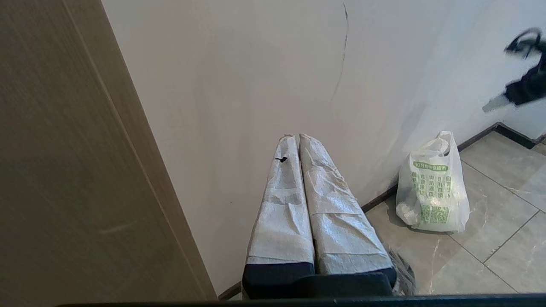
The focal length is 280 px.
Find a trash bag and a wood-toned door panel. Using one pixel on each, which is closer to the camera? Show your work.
Trash bag: at (433, 187), depth ~ 97.1 cm
Wood-toned door panel: at (64, 171), depth ~ 17.8 cm
Comparison: 17.8 < 97.1
Closer to the camera: wood-toned door panel
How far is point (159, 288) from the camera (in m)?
0.321
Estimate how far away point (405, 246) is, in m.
0.983
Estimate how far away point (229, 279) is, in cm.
79.8
